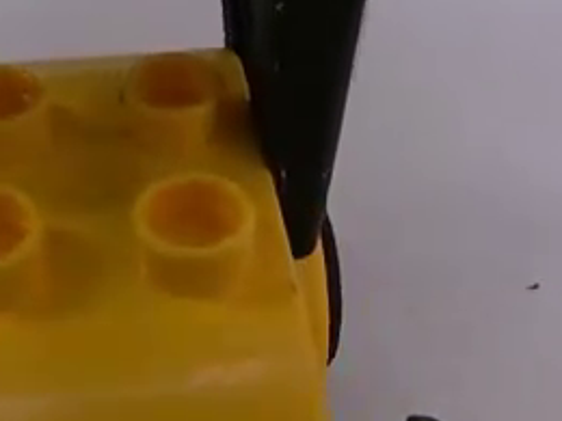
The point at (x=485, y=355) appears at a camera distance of 138 mm.
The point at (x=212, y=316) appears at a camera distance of 68 mm.
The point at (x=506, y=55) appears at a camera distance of 195 mm.
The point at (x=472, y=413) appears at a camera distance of 131 mm.
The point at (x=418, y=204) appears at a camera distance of 159 mm.
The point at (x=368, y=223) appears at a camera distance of 155 mm.
